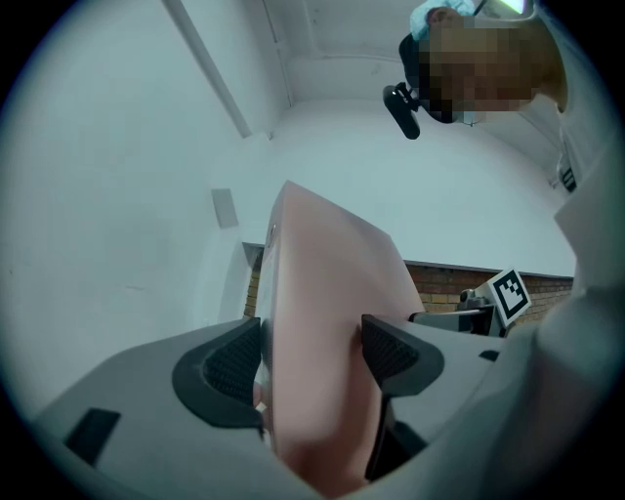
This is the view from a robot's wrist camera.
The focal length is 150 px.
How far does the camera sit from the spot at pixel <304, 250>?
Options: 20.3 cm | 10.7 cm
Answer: 10.7 cm
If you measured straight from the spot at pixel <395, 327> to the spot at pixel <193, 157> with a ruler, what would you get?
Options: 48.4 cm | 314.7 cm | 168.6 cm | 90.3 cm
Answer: 90.3 cm
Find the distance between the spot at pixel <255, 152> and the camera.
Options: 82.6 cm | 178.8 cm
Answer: 82.6 cm
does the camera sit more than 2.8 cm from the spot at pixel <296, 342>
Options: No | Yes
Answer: Yes
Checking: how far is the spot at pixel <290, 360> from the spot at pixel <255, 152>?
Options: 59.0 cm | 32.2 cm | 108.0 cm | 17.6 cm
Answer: 108.0 cm
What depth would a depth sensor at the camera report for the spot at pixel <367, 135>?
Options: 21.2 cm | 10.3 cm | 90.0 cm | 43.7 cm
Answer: 90.0 cm
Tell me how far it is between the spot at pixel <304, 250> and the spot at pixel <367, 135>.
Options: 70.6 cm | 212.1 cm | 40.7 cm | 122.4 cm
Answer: 122.4 cm
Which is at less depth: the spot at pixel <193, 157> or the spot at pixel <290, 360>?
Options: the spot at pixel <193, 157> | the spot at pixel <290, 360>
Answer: the spot at pixel <290, 360>
